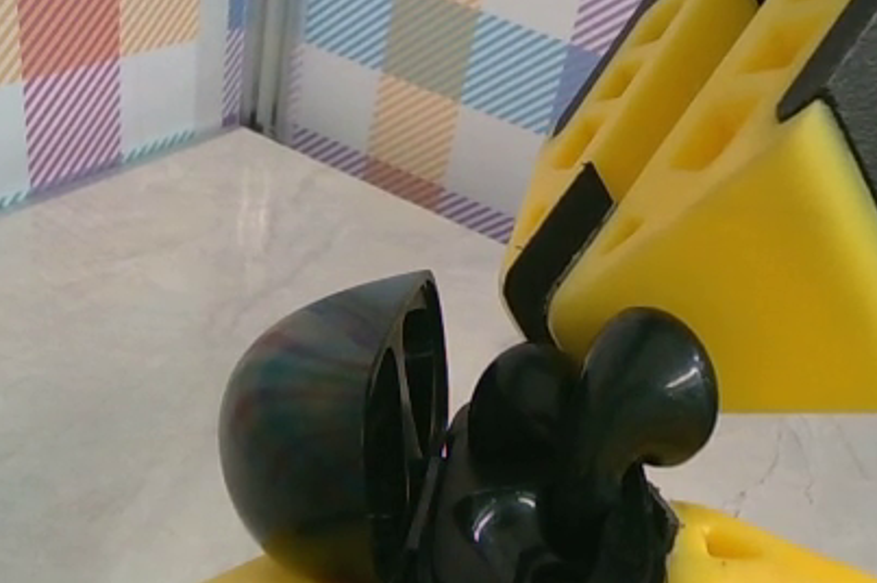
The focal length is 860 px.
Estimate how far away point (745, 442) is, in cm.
57.9
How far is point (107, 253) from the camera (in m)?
0.59
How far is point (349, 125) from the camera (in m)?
0.85
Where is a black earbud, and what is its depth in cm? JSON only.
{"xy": [643, 405], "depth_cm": 7.8}
